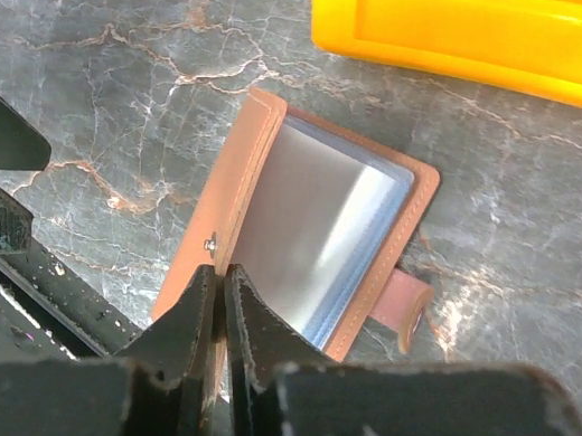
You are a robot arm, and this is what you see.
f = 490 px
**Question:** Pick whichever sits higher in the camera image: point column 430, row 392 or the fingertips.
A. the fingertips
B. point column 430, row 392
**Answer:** A

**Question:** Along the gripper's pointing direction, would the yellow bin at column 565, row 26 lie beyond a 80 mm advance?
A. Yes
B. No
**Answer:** B

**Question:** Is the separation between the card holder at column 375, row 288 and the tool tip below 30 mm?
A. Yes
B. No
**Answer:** B

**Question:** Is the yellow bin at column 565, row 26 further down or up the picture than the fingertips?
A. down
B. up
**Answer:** B

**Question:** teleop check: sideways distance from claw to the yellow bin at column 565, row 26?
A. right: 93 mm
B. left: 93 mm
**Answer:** A

